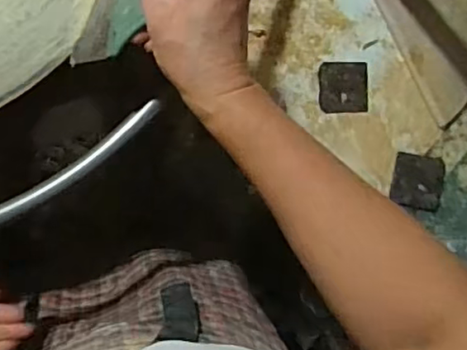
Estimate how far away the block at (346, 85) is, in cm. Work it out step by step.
Opposite edges: (343, 61), (343, 114)
Actual span: about 6.4 cm
Apparent span = 114 - 61 = 53 px
Focal length: about 600 px
Depth = focal length * actual span / apparent span = 600 * 6.4 / 53 = 72.5 cm
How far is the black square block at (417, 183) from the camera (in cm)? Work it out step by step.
Opposite edges: (414, 153), (414, 214)
Actual span: about 7.5 cm
Apparent span = 214 - 153 = 61 px
Depth = focal length * actual span / apparent span = 600 * 7.5 / 61 = 73.8 cm
